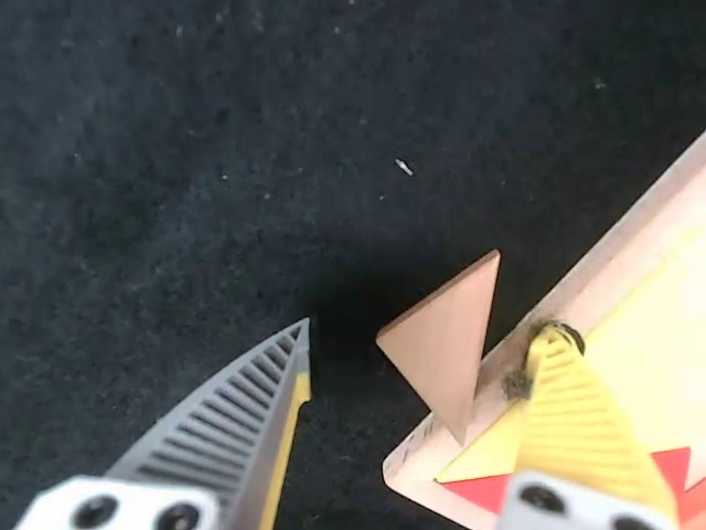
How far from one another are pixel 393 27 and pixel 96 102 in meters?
0.059

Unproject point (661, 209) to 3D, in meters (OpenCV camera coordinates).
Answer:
(0.068, -0.011, 0.108)

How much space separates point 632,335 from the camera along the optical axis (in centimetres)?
11.7

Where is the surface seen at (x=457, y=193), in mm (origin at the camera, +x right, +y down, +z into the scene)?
(25, -14, 107)

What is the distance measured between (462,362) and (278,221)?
0.171 feet

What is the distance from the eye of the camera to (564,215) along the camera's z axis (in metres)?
0.110

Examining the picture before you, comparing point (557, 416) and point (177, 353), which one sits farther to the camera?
point (177, 353)

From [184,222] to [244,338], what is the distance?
3.2cm

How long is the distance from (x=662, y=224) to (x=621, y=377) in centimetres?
3.9

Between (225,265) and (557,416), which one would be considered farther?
(225,265)

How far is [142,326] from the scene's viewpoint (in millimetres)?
119

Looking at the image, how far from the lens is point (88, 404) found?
12.9 cm

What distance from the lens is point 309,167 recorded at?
4.10 inches

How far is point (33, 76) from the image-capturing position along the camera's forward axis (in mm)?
96

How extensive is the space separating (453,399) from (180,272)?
6.9 centimetres

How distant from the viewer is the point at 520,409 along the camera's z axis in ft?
0.410

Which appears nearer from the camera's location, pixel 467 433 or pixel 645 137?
pixel 645 137

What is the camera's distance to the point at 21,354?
122 millimetres

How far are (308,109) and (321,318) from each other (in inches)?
1.90

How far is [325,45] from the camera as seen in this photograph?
0.095 metres

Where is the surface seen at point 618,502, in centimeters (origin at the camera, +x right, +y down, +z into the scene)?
(4.0, 3.5, 7.2)
